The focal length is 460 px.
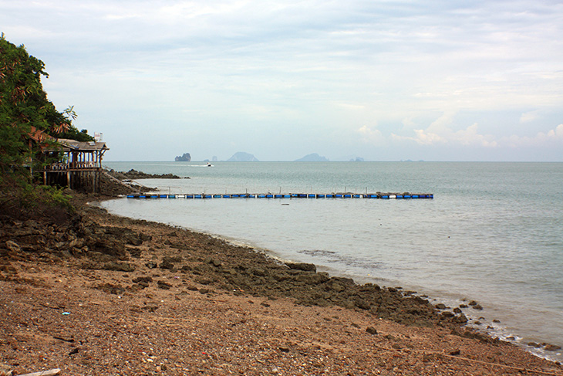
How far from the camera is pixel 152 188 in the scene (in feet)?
241

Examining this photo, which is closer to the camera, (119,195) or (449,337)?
(449,337)

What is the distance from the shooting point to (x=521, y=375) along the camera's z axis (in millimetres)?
10148

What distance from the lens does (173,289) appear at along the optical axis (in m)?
13.9

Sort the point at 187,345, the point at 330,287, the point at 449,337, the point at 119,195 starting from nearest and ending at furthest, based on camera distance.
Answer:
the point at 187,345, the point at 449,337, the point at 330,287, the point at 119,195

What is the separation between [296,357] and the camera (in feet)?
29.6

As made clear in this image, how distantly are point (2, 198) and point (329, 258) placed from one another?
15.1 metres

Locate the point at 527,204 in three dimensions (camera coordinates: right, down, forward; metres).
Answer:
(32.43, 2.24, 60.66)

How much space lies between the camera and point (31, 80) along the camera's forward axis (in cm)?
1961

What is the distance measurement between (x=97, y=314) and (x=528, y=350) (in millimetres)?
10958

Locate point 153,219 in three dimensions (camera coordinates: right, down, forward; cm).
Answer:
(-1079, 267, 3884)

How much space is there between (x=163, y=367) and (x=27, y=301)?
422 cm

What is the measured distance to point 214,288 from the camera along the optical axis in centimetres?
1492

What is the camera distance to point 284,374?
8180mm

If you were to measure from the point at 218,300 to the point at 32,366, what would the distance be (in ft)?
21.5

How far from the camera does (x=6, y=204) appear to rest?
1708cm

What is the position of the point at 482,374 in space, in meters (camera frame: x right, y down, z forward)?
(4.31, 3.98, 9.85)

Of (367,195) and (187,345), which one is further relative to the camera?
(367,195)

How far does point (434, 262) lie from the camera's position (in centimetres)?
2364

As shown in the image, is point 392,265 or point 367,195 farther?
point 367,195

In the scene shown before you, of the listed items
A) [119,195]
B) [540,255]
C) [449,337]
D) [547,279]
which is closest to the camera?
[449,337]

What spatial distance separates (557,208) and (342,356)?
5582 centimetres

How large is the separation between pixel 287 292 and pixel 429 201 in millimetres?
52735
